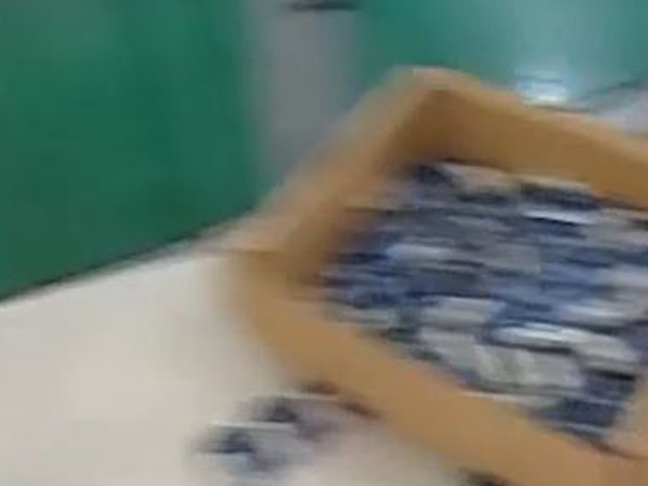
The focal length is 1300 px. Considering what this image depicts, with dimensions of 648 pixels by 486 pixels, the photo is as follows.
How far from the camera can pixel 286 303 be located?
51.7 centimetres

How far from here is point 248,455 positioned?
49.0 cm

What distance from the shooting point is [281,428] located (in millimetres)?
499

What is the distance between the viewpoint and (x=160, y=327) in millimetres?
526

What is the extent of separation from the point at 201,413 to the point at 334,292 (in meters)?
0.070

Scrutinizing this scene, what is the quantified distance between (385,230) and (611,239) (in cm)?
8.8

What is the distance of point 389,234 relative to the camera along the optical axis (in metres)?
0.518

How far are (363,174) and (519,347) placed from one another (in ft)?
0.370

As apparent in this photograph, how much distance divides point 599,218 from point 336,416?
0.432 ft

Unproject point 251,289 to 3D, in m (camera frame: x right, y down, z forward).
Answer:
(-0.029, 0.018, 0.524)

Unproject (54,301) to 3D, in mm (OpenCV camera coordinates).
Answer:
(-111, 24, 532)

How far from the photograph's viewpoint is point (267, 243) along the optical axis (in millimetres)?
525

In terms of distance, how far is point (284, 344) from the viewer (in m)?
0.514

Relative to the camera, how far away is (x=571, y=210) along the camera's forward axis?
529 mm

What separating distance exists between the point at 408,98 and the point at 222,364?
13.7 cm

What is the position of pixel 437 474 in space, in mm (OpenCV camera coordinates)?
(42, 85, 483)

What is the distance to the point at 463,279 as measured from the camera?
50.9 cm
